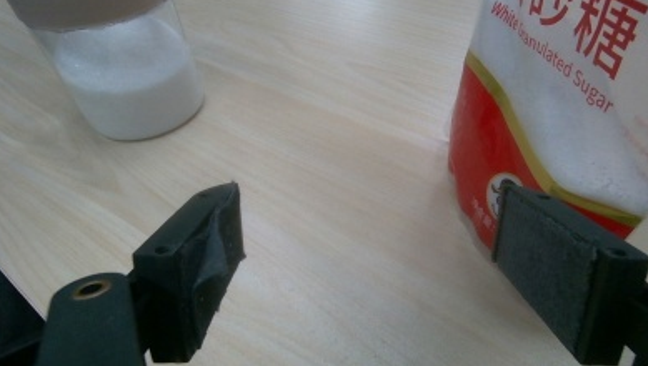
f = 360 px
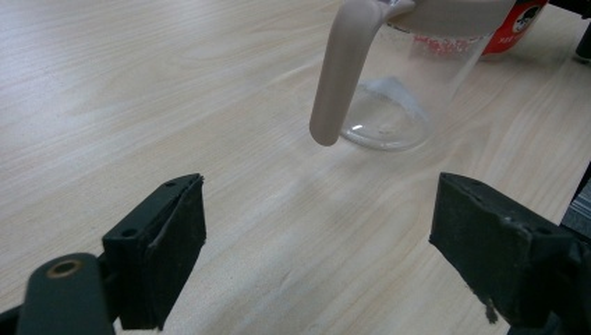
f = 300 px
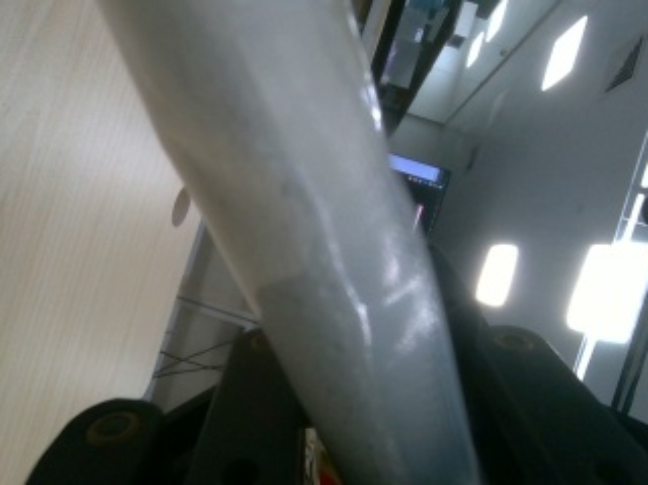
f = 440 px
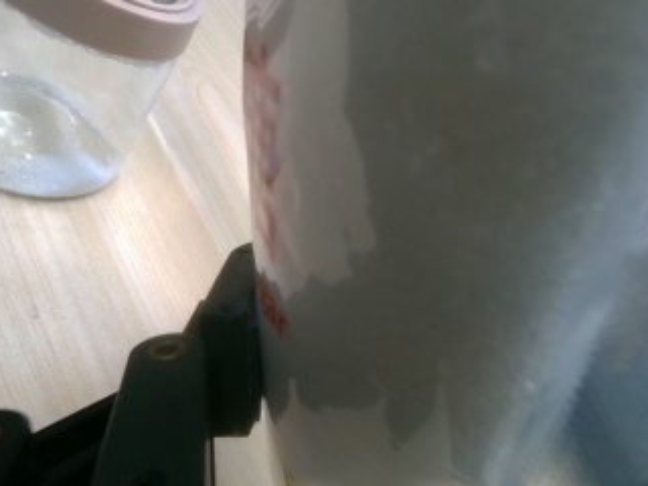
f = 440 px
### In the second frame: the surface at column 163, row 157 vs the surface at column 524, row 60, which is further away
surface at column 524, row 60

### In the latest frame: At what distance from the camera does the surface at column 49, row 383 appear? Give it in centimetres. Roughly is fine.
14

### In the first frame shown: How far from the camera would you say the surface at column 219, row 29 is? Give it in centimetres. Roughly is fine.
35

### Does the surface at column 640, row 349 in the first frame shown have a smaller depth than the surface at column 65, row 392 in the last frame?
yes

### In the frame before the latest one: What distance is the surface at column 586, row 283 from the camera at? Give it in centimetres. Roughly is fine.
258

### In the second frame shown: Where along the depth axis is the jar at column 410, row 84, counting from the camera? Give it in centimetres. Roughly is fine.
16

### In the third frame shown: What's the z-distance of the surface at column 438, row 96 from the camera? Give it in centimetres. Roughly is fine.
397

